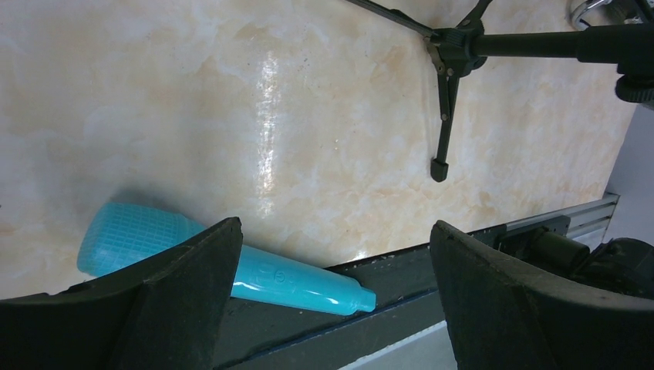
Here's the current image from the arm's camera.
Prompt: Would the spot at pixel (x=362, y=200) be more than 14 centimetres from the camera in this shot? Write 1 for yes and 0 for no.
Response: 1

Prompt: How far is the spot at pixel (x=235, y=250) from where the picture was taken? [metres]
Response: About 0.143 metres from the camera.

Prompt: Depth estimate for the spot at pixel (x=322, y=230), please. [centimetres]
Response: 27.7 centimetres, roughly.

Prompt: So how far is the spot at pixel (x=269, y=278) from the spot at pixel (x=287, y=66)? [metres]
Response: Around 0.140 metres.

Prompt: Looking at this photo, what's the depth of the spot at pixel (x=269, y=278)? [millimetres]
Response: The depth is 220 millimetres.

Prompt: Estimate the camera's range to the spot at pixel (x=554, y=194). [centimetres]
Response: Looks like 49.4 centimetres.

